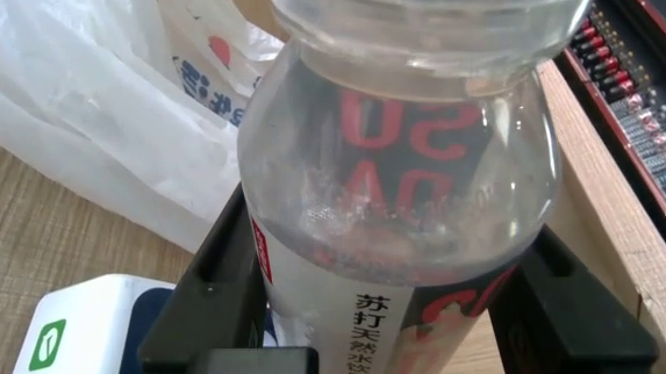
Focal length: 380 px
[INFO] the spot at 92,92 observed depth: 15.7 cm
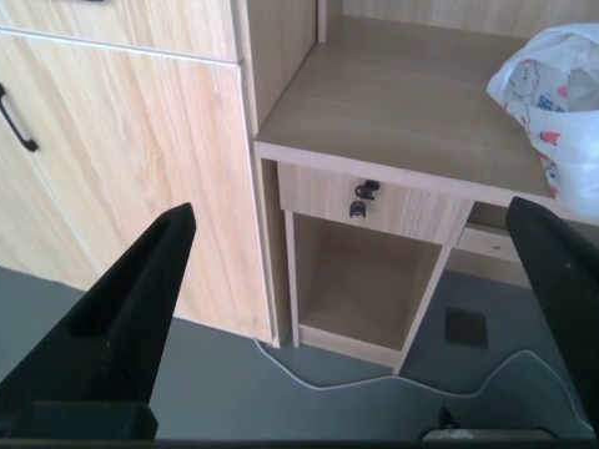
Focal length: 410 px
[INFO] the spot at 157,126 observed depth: 60.5 cm
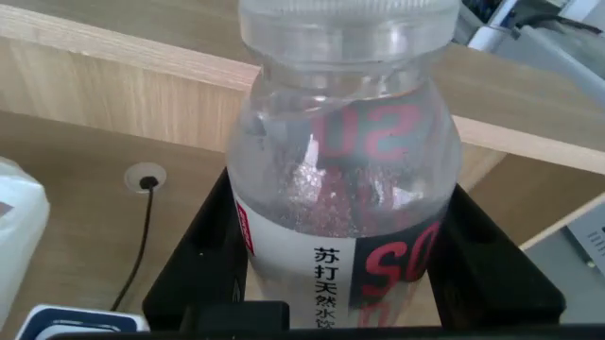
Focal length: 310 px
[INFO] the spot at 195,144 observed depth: 49.2 cm
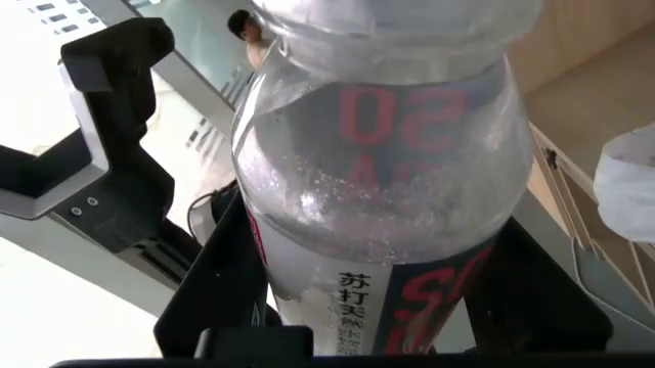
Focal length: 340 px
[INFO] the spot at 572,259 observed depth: 117.3 cm
